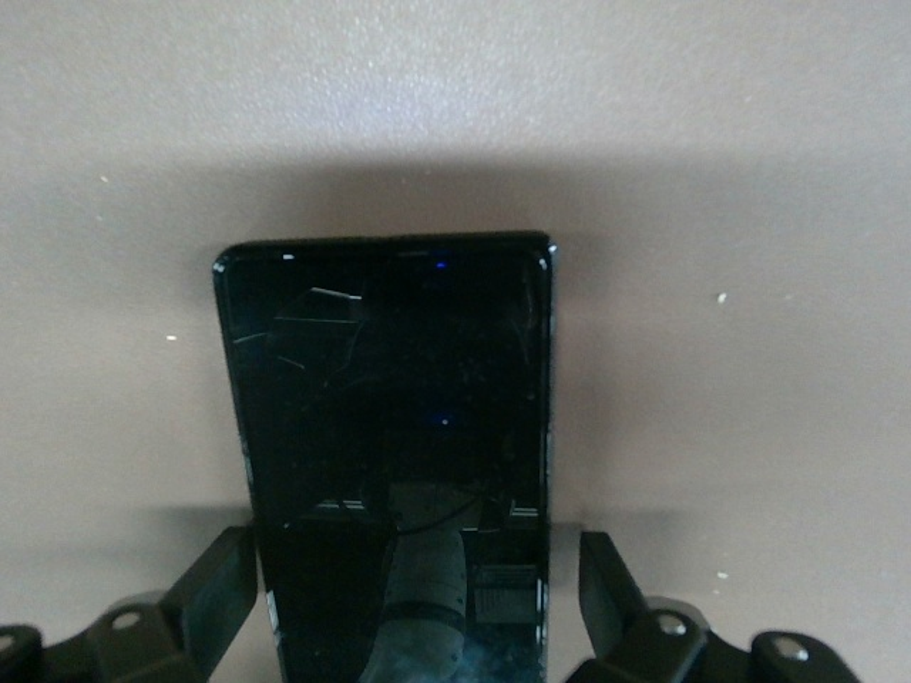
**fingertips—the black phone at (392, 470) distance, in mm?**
50 mm

